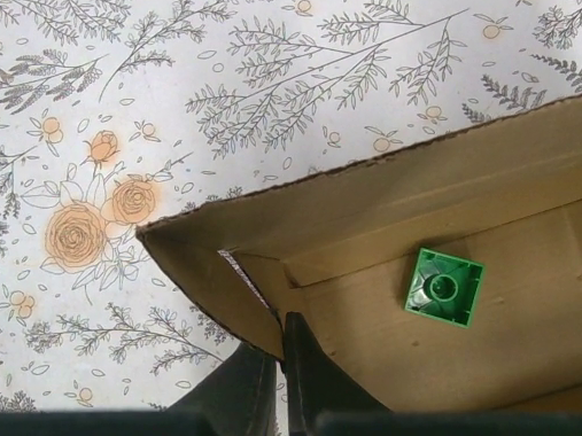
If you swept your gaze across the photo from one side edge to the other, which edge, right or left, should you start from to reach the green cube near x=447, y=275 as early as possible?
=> right
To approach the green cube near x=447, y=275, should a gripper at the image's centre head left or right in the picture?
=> right
